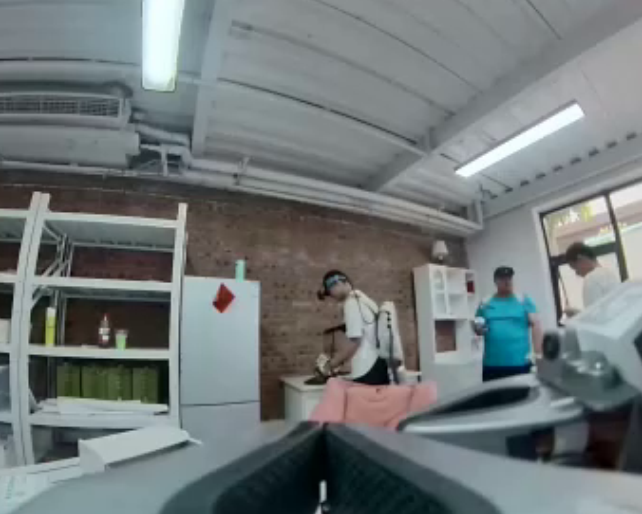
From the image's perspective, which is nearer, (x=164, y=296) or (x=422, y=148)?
(x=164, y=296)

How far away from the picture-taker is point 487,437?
0.417ft

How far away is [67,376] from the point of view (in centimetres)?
143.8

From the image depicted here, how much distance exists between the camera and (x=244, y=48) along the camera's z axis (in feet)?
5.49

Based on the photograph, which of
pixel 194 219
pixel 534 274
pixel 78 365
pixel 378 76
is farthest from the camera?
pixel 534 274

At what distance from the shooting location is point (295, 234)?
9.756ft

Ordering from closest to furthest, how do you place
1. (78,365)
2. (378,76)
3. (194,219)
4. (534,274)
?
1. (78,365)
2. (378,76)
3. (194,219)
4. (534,274)

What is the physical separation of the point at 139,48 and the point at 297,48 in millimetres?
1054

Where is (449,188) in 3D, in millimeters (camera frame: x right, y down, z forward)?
(1695, -926, 3625)

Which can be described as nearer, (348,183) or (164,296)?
(164,296)

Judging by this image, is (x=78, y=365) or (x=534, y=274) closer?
(x=78, y=365)

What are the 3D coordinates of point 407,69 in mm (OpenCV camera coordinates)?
(625, -1377, 1876)

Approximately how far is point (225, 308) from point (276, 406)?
119.2 centimetres

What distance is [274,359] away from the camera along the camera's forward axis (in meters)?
2.53

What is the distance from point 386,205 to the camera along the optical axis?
320.8 cm

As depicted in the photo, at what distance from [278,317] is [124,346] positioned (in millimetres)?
1398

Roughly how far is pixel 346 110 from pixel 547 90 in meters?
1.74

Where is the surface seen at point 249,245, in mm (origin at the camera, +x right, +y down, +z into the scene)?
(-686, -115, 2724)

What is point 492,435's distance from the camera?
0.13 metres

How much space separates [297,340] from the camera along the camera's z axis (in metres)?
2.69

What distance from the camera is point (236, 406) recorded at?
171.7 centimetres

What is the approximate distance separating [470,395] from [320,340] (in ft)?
8.93

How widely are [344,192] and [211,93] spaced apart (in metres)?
1.52
